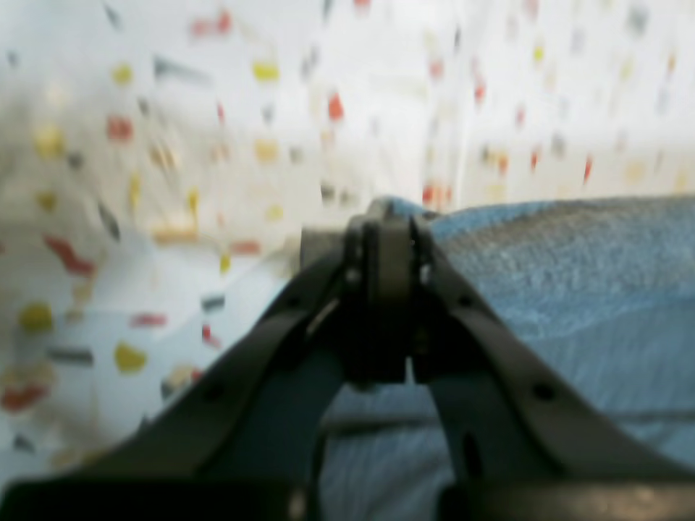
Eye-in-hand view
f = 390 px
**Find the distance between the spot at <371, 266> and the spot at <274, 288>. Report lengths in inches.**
3.4 in.

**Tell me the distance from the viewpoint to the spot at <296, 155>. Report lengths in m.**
0.179 m.

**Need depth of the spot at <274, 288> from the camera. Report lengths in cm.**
17.8 cm.

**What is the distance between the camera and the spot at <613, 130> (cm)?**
19.5 cm.

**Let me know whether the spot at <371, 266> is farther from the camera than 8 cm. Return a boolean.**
True

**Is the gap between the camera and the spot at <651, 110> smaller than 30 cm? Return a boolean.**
True

